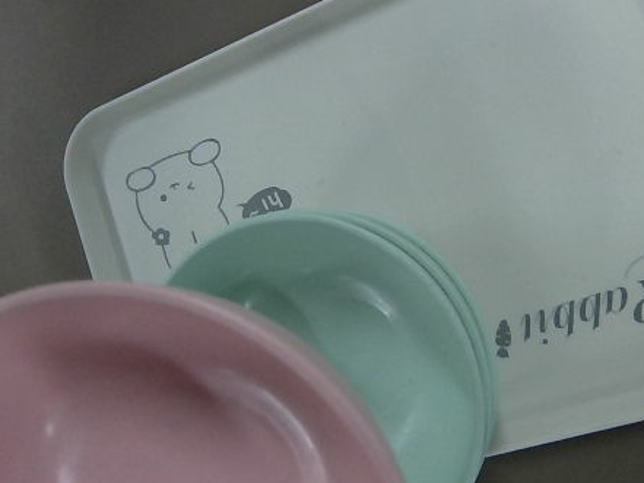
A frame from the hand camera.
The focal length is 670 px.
<question>Checking: how far is pixel <637, 482> from my camera right now (centimeters)? Format: JSON</question>
<answer>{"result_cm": 28.8}</answer>
<question>Checking: how far is pixel <92, 315> from my camera right now (centimeters)? Format: JSON</question>
<answer>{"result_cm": 19.8}</answer>
<question>Checking: how far is pixel <187, 133> from my camera right now (centimeters)? Format: JSON</question>
<answer>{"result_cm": 35.5}</answer>
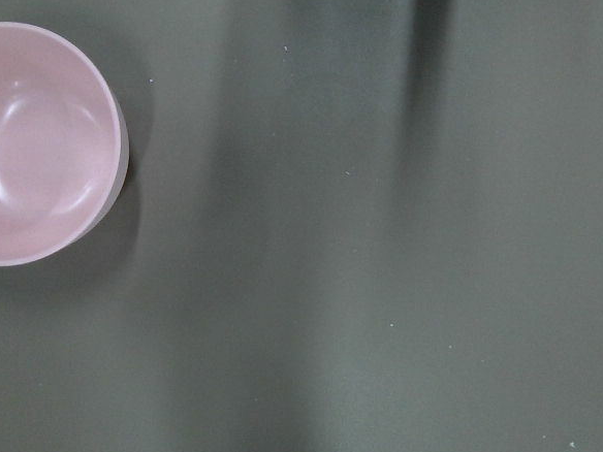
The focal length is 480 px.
<question>Checking: how far is pixel <455, 85> from my camera right now (centimeters)? Format: JSON</question>
<answer>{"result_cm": 30.1}</answer>
<question>Checking: how far is pixel <499, 88> from my camera right now (centimeters)? Format: JSON</question>
<answer>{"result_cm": 30.0}</answer>
<question>Checking: how far is pixel <267, 374> from my camera right now (centimeters)? Format: JSON</question>
<answer>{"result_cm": 30.9}</answer>
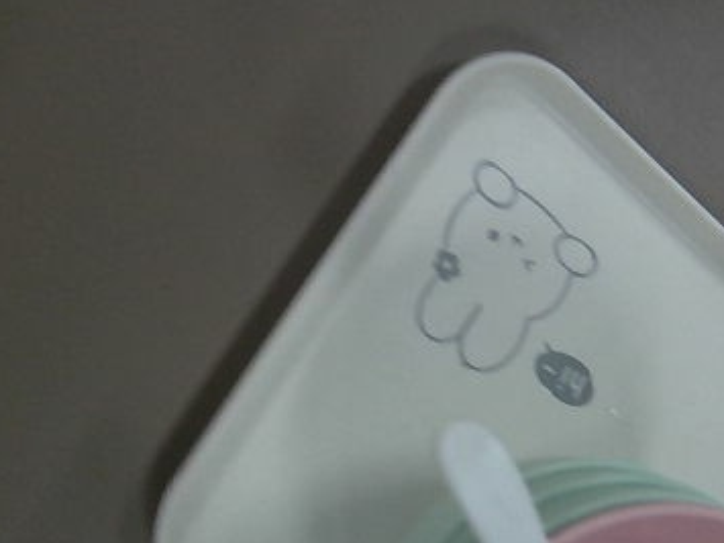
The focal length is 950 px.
<question>Checking: how far is pixel <231, 254> from my camera right now (centimeters)? Format: JSON</question>
<answer>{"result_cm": 30.8}</answer>
<question>Checking: how far is pixel <690, 519> from my camera right now (centimeters)? Format: JSON</question>
<answer>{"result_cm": 26.0}</answer>
<question>Checking: how far is pixel <78, 196> from my camera right now (centimeters)? Format: JSON</question>
<answer>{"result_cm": 29.2}</answer>
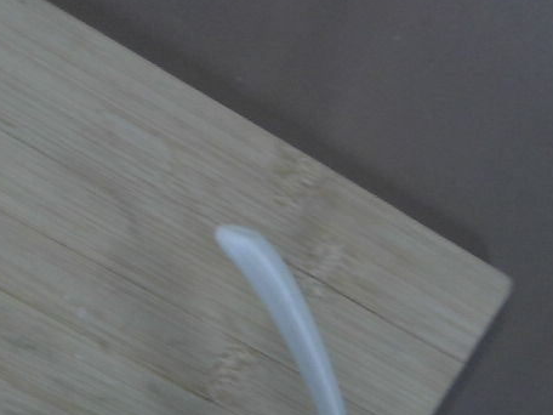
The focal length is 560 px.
<question>Checking: how far is pixel <5, 41> from my camera right now (centimeters)? Format: JSON</question>
<answer>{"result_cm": 17.7}</answer>
<question>Checking: how far is pixel <414, 38> from my camera right now (centimeters)? Format: JSON</question>
<answer>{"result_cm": 19.7}</answer>
<question>Checking: how far is pixel <197, 169> from my camera right now (centimeters)? Format: JSON</question>
<answer>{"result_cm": 18.5}</answer>
